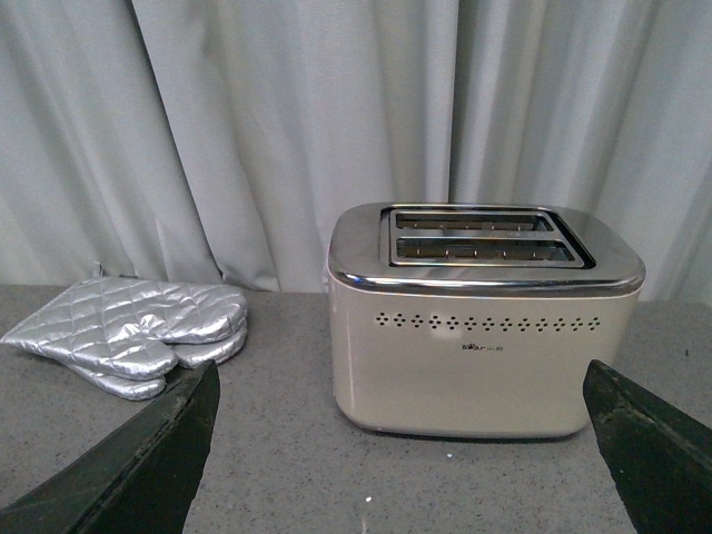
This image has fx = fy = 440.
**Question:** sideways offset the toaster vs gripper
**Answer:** 3.1 inches to the right

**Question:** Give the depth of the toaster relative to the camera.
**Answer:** 13.0 inches

